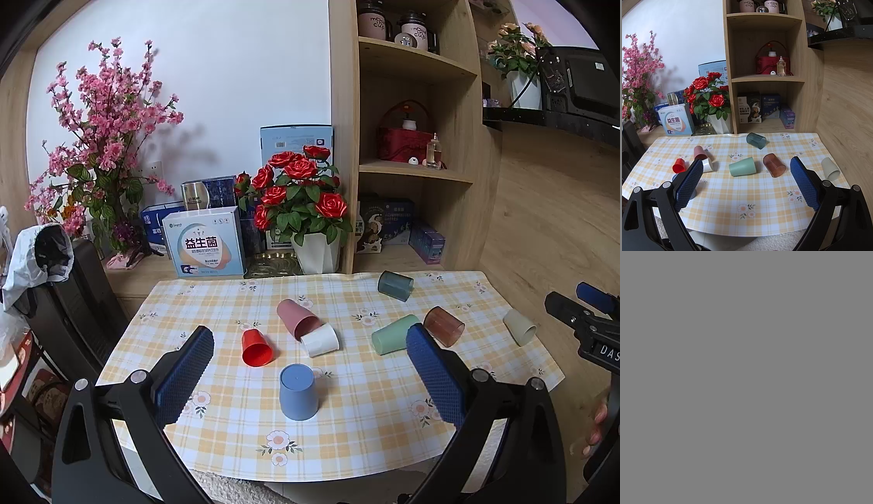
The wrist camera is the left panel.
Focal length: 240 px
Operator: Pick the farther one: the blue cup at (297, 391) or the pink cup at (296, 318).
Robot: The pink cup.
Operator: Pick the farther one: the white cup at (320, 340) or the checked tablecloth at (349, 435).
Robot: The white cup.
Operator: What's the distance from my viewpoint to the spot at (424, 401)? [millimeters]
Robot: 370 mm.
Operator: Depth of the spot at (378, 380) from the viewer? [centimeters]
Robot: 43.1 cm.
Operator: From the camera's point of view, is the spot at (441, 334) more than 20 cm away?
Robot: Yes.
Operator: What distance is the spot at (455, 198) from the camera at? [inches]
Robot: 29.3 in.
